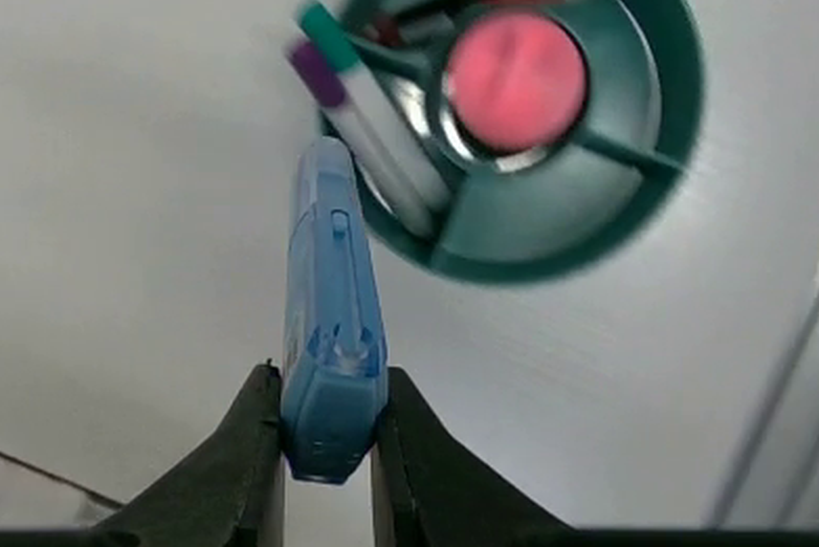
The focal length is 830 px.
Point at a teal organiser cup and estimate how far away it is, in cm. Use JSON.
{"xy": [543, 212], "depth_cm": 35.2}
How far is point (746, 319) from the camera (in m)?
0.41
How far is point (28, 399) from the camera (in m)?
0.47
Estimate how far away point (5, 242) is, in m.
0.46
